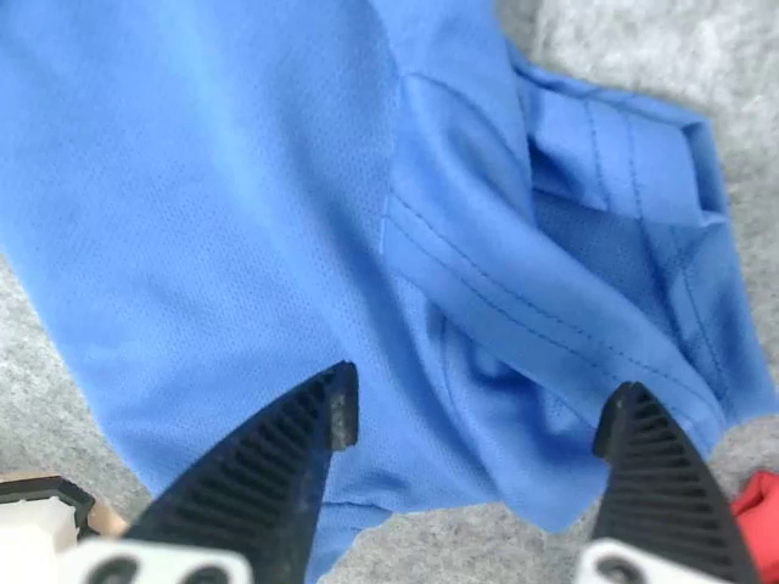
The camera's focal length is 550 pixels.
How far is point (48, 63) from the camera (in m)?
0.13
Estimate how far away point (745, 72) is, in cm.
11.9
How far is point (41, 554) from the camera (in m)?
0.21
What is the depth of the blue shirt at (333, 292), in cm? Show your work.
Real span ≈ 20.3 cm
Endpoints: (27, 292), (744, 292)
Span in pixels = 744 − 27 = 717 px
Distance = focal length × real span ÷ span in pixels = 550 × 20.3 ÷ 717 = 15.6 cm
